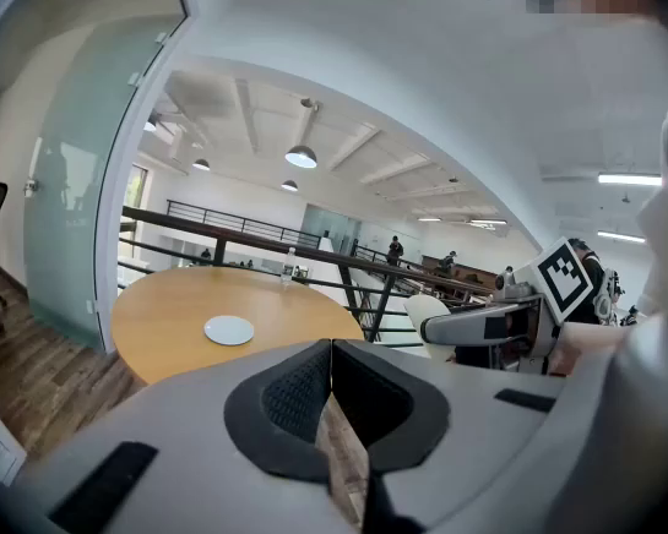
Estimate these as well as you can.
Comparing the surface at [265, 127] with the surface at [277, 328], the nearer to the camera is the surface at [277, 328].
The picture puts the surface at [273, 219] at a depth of 7.46 metres.
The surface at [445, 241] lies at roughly 7.15 metres from the camera.
